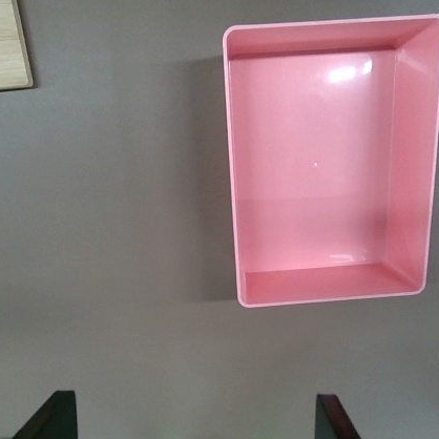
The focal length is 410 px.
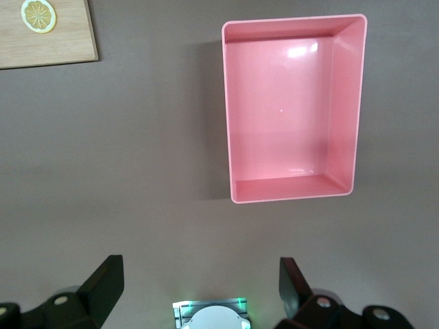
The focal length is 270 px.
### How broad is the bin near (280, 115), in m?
0.256 m

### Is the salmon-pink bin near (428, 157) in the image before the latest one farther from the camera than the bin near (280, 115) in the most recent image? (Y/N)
N

